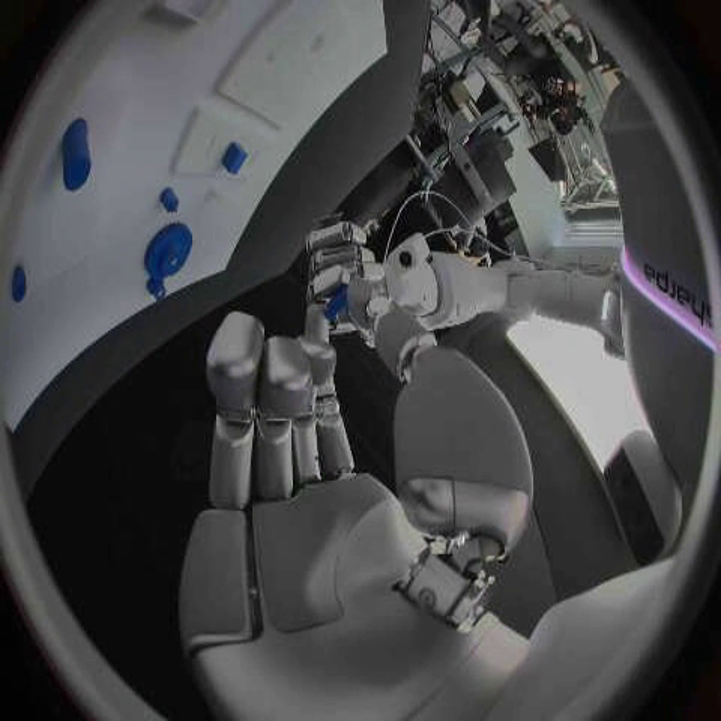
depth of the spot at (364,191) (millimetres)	1162
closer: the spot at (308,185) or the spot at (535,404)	spot at (308,185)
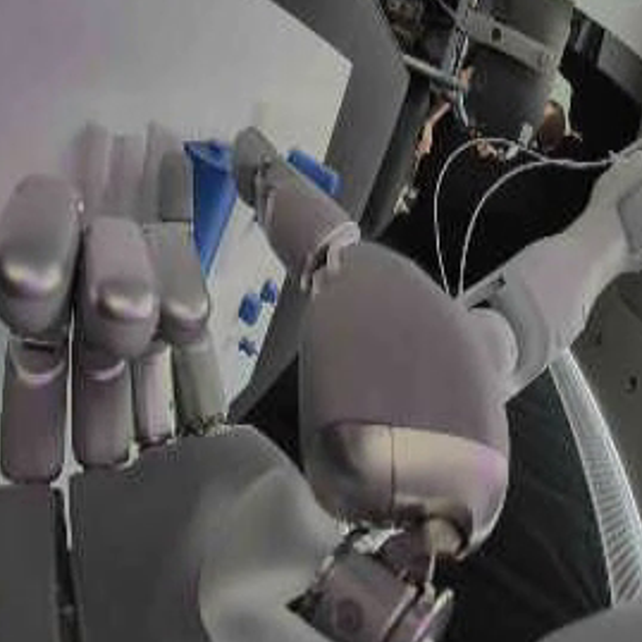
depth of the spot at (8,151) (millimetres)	65
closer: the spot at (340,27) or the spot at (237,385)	spot at (340,27)
